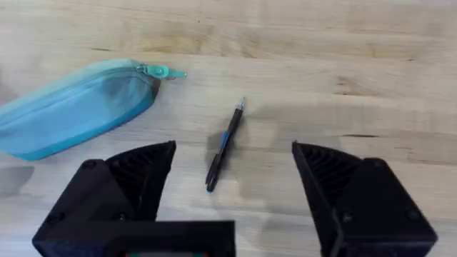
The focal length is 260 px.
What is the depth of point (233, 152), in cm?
38.6
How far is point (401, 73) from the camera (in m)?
0.377
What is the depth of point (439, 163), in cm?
37.1
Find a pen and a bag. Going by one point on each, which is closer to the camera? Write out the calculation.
Pen: pixel (227, 135), depth ≈ 38.0 cm
Bag: pixel (97, 98), depth ≈ 31.8 cm
Compare the depths: 31.8 < 38.0
Answer: bag
